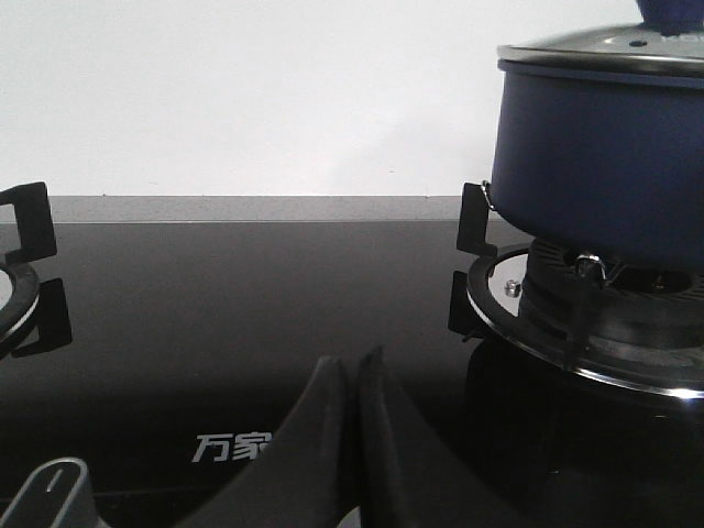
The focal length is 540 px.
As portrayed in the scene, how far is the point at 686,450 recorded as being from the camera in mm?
231

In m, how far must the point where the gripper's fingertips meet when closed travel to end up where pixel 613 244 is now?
0.18

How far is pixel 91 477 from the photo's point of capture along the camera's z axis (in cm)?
20.9

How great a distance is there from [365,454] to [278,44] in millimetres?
476

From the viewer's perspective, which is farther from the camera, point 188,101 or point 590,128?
point 188,101

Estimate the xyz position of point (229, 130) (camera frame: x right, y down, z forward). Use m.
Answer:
(-0.121, -0.109, 0.531)

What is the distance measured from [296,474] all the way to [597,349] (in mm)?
245

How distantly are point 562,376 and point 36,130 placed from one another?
497mm

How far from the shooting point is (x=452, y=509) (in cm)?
6.4

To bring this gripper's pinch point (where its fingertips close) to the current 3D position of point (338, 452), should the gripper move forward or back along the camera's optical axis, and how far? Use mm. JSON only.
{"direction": "back", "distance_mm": 38}

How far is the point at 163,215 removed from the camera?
0.49 metres

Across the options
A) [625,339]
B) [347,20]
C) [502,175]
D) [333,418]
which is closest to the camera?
[333,418]

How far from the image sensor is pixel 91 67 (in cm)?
49.8

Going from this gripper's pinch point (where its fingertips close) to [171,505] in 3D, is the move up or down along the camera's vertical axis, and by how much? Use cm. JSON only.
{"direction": "down", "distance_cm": 6.3}

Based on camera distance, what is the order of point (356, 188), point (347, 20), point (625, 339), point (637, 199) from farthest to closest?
point (356, 188)
point (347, 20)
point (625, 339)
point (637, 199)

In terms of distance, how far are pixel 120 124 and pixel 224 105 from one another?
0.10m

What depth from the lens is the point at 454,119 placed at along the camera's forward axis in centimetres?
55.2

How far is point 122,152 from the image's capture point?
528 millimetres

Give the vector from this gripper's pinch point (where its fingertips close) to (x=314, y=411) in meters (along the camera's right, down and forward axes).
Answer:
(-0.006, -0.006, -0.029)

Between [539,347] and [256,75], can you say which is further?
[256,75]

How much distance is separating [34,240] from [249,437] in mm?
251

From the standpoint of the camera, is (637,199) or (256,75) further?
(256,75)

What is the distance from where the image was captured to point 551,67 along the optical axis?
25.0 centimetres

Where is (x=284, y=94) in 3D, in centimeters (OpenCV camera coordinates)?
(-6.6, -14.3, 52.5)

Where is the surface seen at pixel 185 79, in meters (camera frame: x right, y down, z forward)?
(-0.156, -0.152, 0.510)

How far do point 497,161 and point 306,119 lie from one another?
268 millimetres

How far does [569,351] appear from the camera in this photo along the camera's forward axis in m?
0.27
